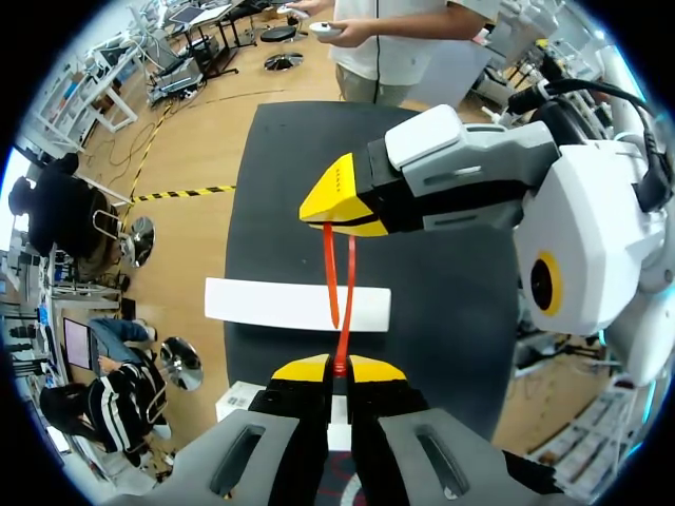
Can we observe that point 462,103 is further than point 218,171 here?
Yes

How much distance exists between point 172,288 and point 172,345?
380 millimetres

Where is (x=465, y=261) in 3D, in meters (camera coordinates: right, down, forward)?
(0.272, 0.003, 0.441)

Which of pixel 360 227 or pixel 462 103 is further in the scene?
pixel 462 103

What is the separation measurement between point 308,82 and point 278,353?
1.882 m

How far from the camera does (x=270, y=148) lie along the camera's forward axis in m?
0.444

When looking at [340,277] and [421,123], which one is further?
[340,277]

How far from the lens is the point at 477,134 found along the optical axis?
0.214 feet

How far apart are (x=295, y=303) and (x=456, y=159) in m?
0.273

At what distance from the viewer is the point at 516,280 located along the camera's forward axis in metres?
0.446

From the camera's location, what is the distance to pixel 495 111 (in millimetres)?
1477

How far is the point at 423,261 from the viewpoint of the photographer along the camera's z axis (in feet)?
1.423

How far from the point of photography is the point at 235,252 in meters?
0.410

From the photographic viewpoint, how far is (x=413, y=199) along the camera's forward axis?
9.5cm

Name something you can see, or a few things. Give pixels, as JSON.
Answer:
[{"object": "red tape", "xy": [331, 278]}]

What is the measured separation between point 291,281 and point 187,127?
186.2 centimetres

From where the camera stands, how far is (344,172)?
0.098 metres

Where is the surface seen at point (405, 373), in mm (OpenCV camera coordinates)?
(129, 231, 402)
